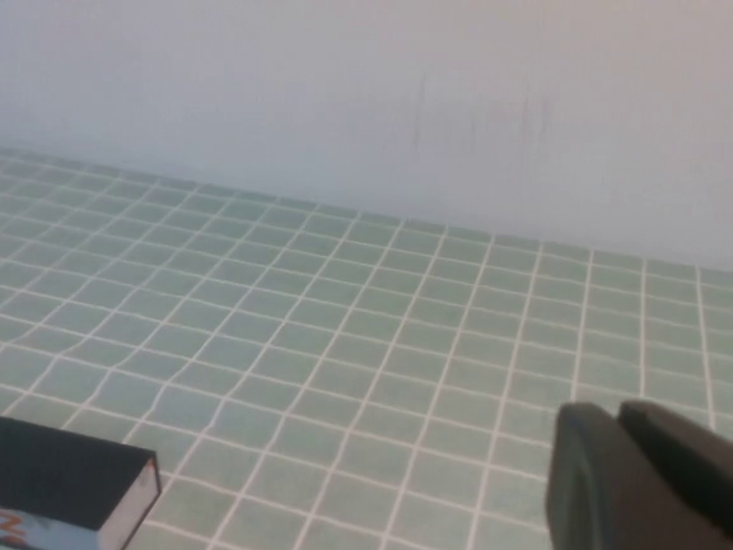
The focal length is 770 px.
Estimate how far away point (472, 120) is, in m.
0.74
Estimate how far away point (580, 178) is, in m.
0.73
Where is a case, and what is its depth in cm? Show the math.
Position in the image: (34, 478)
Opposite edges: (16, 547), (44, 427)
Apparent span = √((44 - 16)² + (547 - 427)²) = 123 px
Actual span ≈ 7.3 cm
Distance from the camera = focal length · actual span / apparent span = 770 · 7.3 / 123 = 45.7 cm
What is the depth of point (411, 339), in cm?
67.2
